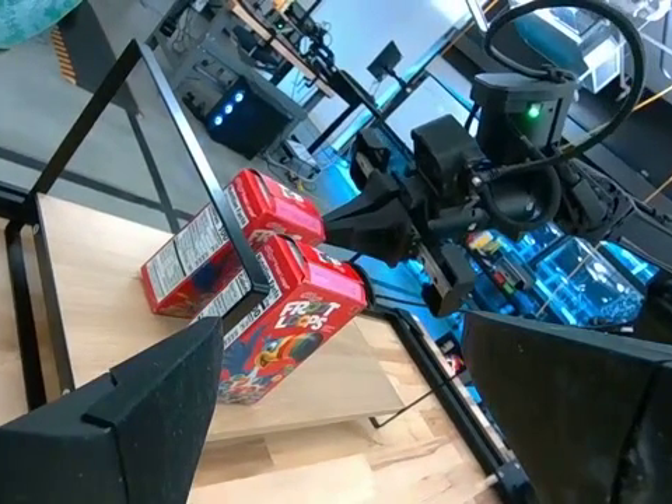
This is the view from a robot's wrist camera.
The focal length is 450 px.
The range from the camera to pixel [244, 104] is 67 inches.
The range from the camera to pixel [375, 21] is 81 inches.
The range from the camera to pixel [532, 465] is 3 inches.
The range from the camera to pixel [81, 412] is 2 inches.
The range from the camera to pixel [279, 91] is 69 inches.
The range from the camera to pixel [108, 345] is 10 inches.
